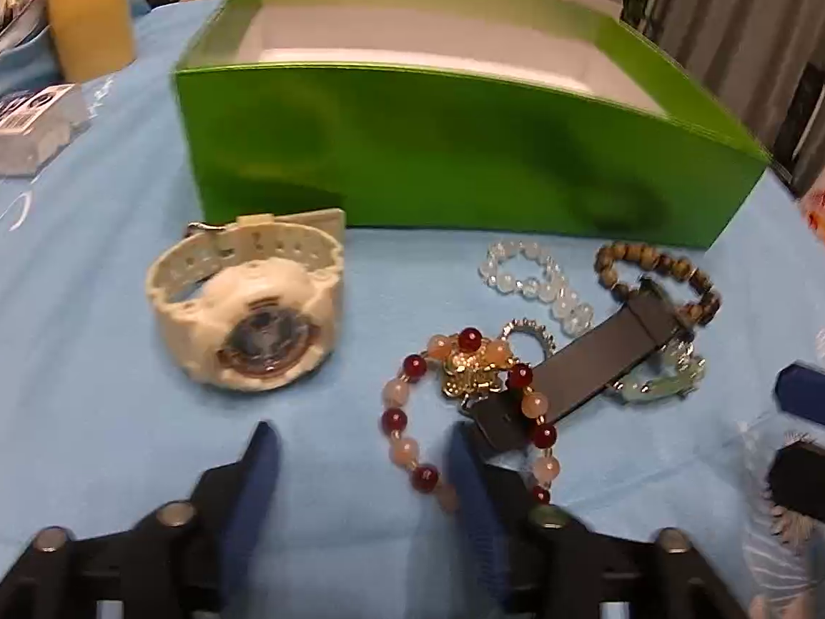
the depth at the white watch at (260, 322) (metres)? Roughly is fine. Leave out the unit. 0.12
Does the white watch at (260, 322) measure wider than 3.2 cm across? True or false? True
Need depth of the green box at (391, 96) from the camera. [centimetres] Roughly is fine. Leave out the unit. 13
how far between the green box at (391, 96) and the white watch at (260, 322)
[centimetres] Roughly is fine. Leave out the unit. 8
